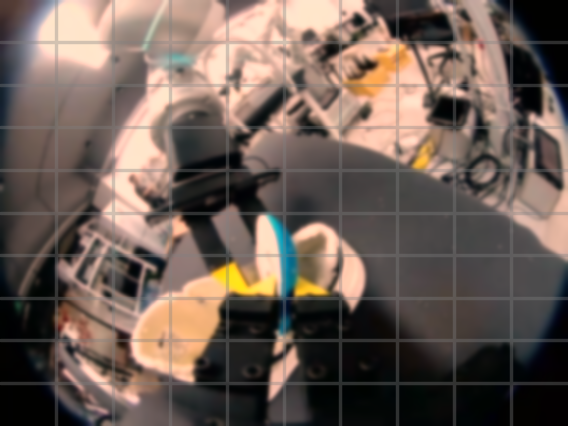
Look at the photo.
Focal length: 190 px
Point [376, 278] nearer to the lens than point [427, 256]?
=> No.
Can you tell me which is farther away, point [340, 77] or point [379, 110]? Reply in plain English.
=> Comparing point [379, 110] and point [340, 77], the more distant object is point [340, 77].
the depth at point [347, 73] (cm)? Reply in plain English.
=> Along the camera's viewing axis, point [347, 73] is 167.5 centimetres out.
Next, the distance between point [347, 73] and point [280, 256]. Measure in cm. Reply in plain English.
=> The distance of point [347, 73] from point [280, 256] is about 235.2 centimetres.
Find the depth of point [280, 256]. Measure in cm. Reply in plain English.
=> The distance between the lens and point [280, 256] is 10.1 centimetres.
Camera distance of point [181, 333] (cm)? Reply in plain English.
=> In this image, the depth of point [181, 333] is roughly 11.3 centimetres.
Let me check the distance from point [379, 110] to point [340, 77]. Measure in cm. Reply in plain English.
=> A string stretched from point [379, 110] to point [340, 77] would measure 79.9 centimetres.
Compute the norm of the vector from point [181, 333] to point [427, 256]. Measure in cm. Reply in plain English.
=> The distance from point [181, 333] to point [427, 256] is 21.0 centimetres.
